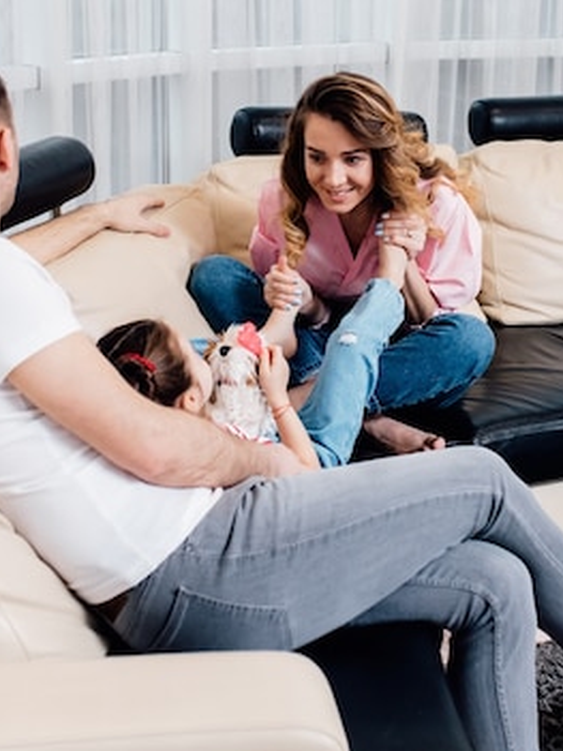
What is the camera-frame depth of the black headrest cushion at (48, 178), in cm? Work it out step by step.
Edge pixels: (83, 142), (4, 230)
True span across the view: about 18.6 cm
Span in the image = sqrt((83 - 4)^2 + (230 - 142)^2) = 118 px
Focal length: about 1490 px
Distance = focal length * true span / span in the image = 1490 * 18.6 / 118 = 234.9 cm
